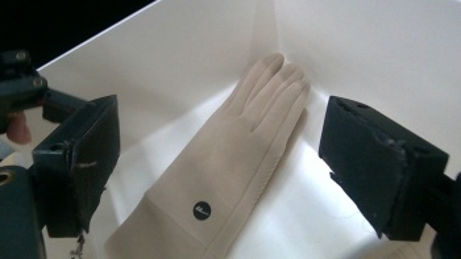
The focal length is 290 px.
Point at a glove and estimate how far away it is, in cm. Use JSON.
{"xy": [243, 141], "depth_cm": 24.5}
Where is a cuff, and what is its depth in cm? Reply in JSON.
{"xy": [200, 211], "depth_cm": 23.3}
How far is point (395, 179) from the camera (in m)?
0.068
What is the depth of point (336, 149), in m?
0.091
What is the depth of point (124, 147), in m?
0.315
